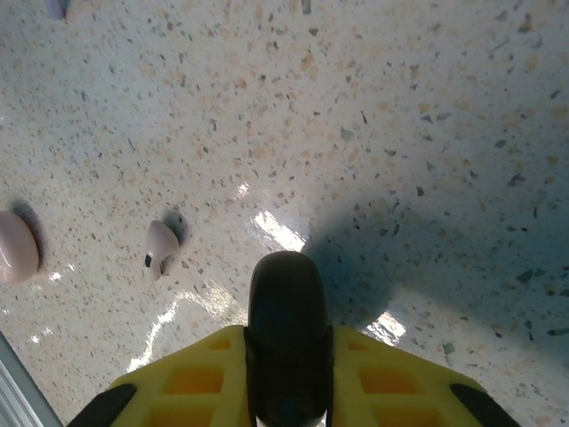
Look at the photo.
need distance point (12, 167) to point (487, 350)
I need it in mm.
275mm
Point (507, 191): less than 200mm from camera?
yes
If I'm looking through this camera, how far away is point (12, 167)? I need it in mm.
223mm
